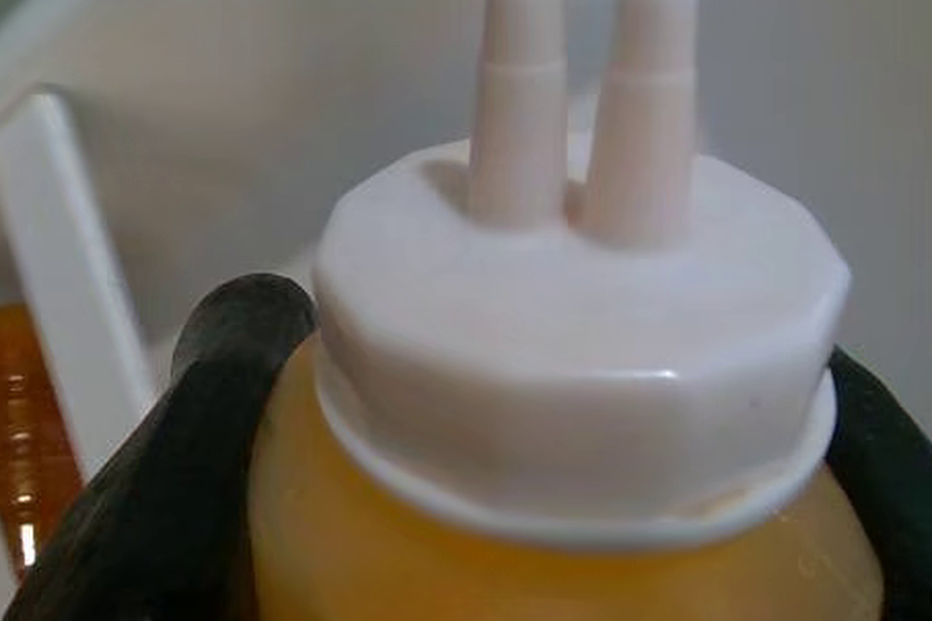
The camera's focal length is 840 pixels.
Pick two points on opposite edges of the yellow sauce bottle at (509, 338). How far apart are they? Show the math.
Physical size ~ 3.6 cm
Endpoints: (321, 338), (830, 338)
Size in pixels = 830 - 321 = 509 px
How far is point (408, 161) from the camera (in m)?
0.070
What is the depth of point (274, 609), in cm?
5.9
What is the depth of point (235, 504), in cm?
5.9
